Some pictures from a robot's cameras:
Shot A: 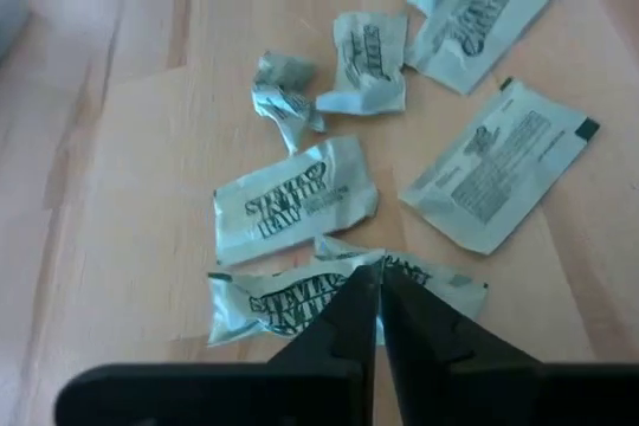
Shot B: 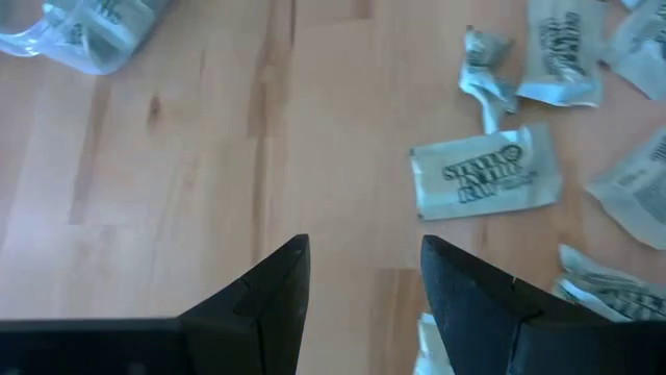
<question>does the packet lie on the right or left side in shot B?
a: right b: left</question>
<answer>a</answer>
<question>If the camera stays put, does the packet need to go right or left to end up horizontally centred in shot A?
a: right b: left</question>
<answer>b</answer>
